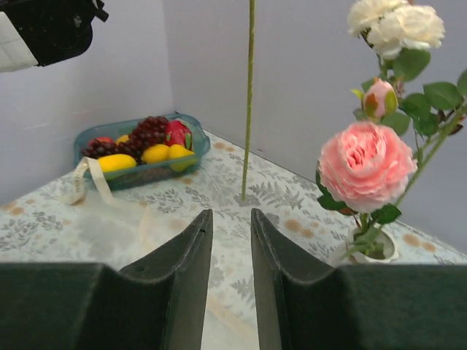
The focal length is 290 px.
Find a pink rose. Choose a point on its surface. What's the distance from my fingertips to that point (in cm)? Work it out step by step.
Where the fingertips would meet: pixel (231, 215), depth ≈ 14.9 cm
Pink rose: pixel (367, 163), depth ≈ 22.3 cm
Ahead = object depth - fingertip depth = 22.3 - 14.9 = 7.4 cm
Right of the fingertips ≈ 10.6 cm
Down from the fingertips ≈ -3.1 cm
Distance = sqrt(ahead^2 + right^2 + down^2) = sqrt(7.4^2 + 10.6^2 + (-3.1)^2) = 13.3 cm
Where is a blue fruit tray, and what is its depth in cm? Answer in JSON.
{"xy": [140, 175], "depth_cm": 77.9}
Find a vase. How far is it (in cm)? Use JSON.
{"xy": [390, 251], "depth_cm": 39.3}
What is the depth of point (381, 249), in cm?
39.7
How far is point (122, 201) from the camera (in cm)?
75.3
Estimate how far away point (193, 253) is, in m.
0.087
